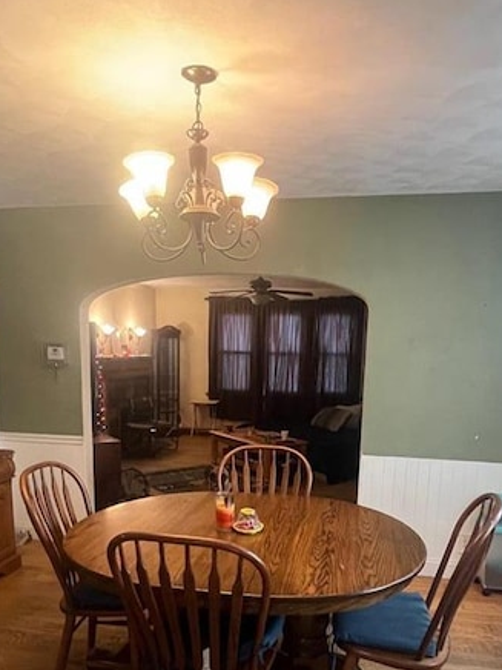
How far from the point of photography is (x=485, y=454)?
140 inches

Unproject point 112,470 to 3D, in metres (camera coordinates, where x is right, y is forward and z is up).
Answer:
(-1.23, 4.62, -1.25)

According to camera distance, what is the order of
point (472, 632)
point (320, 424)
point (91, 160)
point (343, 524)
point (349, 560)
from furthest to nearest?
point (320, 424), point (91, 160), point (472, 632), point (343, 524), point (349, 560)

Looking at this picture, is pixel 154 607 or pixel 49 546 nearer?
pixel 154 607

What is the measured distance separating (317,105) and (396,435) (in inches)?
85.9

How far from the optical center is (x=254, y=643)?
160cm

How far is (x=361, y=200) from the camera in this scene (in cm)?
379

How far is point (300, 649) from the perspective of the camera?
1925 millimetres

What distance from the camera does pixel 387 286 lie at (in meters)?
3.74

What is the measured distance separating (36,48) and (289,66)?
870 millimetres

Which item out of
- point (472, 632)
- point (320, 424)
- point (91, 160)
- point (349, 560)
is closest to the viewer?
point (349, 560)

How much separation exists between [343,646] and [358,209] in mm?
2804

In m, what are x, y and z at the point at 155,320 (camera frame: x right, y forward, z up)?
(-1.57, 9.09, 0.12)

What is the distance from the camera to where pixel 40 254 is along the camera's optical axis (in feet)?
13.6

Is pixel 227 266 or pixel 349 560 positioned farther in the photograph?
pixel 227 266

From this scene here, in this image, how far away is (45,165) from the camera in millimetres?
3278

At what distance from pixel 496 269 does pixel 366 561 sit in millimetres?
2465

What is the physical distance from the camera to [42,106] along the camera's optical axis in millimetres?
2518

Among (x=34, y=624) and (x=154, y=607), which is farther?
(x=34, y=624)

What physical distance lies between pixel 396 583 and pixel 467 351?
2301 mm

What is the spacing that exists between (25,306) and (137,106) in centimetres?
219

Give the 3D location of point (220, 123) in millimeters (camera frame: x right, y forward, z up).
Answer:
(-138, 2676, 907)

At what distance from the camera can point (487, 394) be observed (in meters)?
3.58
